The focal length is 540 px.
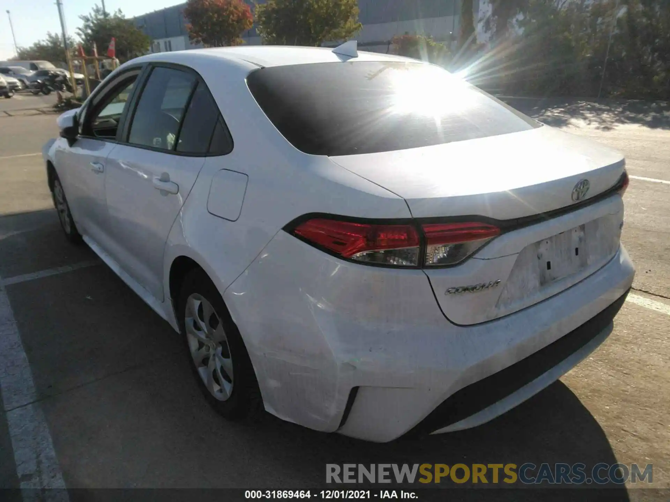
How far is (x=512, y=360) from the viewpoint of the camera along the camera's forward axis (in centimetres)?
191

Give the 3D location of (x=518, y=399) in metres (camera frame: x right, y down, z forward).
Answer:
(0.71, 0.57, 2.08)

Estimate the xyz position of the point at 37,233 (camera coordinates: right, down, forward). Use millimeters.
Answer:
(-3042, -184, 5520)

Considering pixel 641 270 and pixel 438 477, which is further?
pixel 641 270

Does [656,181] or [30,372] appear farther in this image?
[656,181]

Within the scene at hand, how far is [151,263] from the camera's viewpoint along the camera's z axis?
299 cm

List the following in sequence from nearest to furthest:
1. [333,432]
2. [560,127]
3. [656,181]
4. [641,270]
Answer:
[333,432] → [641,270] → [656,181] → [560,127]

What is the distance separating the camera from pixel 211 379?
259 cm

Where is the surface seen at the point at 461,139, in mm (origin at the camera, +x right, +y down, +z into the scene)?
(550, -485, 2355)

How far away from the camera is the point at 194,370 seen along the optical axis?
2760 millimetres

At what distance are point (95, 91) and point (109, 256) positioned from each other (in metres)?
1.23

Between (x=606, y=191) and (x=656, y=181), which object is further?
(x=656, y=181)

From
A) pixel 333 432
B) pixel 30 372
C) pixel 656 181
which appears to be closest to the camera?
pixel 333 432

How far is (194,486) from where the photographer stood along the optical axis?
2240 millimetres

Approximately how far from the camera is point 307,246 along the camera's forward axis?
1866 mm

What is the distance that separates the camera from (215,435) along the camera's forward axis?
2.53 m

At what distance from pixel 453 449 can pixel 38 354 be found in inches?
97.8

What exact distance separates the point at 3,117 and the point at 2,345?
19.3 meters

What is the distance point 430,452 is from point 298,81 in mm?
1801

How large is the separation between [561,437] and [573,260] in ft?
2.84

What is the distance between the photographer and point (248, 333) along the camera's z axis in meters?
2.11

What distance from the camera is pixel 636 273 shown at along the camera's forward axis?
13.8 ft

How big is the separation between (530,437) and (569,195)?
115cm
